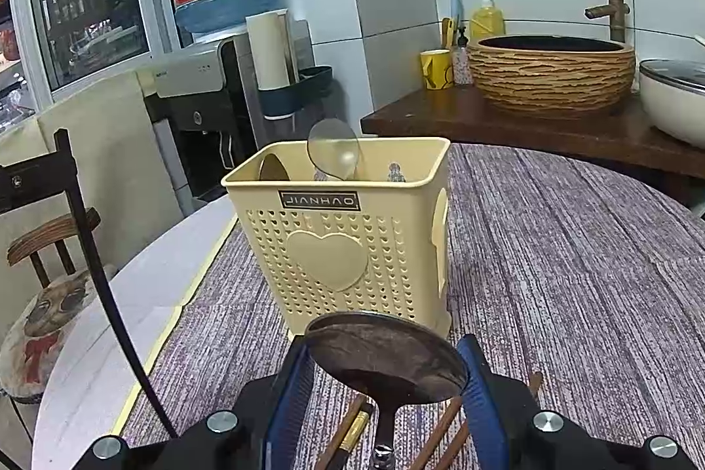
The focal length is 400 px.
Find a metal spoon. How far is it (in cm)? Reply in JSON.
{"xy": [334, 151], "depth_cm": 26.8}
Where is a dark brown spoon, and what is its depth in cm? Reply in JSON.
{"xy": [386, 364], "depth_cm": 10.5}
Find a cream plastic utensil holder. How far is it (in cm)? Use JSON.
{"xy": [347, 239], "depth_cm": 24.3}
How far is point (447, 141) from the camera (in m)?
0.25
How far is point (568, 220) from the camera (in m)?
0.43
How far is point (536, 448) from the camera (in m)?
0.07
